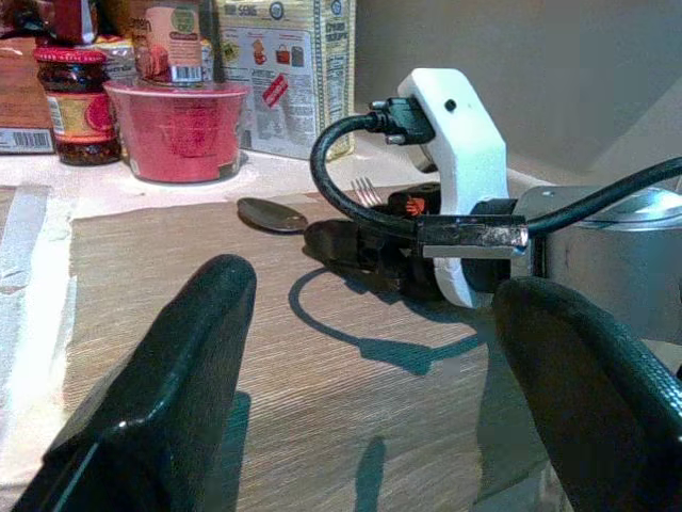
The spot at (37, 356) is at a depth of 184 mm.
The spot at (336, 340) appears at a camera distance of 212 mm.
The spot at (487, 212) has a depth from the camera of 198 mm.
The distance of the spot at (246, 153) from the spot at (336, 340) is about 378 mm.
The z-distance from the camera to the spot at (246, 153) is 530 mm.
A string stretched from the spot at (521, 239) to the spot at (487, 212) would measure 73 mm.
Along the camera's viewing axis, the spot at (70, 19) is 427 mm out.
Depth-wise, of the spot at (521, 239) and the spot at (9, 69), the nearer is the spot at (521, 239).
